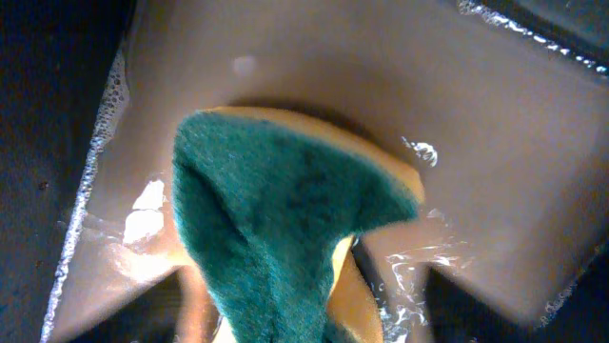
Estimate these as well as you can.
- the point at (x=376, y=72) z distance from camera: 0.100 metres
- the point at (x=540, y=100) camera range: 0.099 metres
- distance from camera to the point at (x=66, y=97): 0.090 metres
- the point at (x=140, y=324) range from camera: 0.062 metres
- the point at (x=88, y=285) observed depth: 0.127 metres
- Euclidean the point at (x=66, y=97)–the point at (x=88, y=285): 0.081 metres
